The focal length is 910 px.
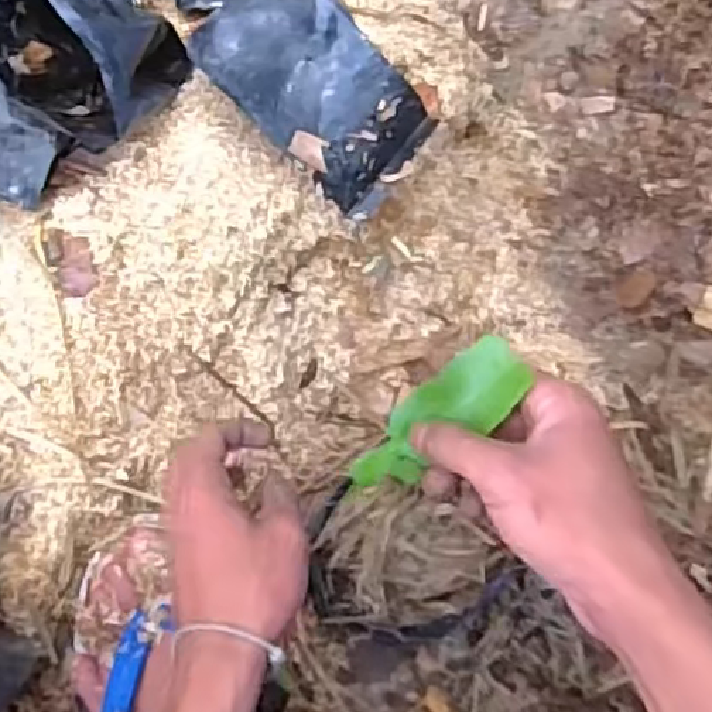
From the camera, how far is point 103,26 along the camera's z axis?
1.760 ft

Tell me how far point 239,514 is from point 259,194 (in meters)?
0.21

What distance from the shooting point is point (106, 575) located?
63.2cm

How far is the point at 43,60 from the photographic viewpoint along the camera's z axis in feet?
1.95

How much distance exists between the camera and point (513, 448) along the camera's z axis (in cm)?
46.6

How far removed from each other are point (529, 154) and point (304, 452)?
32.9 cm

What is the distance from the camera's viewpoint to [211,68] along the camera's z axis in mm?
546

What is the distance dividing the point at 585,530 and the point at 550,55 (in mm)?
526

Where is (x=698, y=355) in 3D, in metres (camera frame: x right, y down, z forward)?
(0.245, -0.011, 0.734)

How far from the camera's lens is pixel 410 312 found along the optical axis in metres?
0.69

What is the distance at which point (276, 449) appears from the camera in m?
0.67

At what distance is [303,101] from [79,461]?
27.8cm

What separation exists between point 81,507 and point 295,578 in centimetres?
19.9

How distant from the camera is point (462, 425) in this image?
50.1 cm

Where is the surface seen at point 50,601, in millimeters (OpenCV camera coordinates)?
(-206, 157, 635)

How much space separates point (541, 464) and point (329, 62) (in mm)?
281

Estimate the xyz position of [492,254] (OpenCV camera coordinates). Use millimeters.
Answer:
(102, -84, 733)

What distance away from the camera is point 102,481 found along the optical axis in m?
0.62
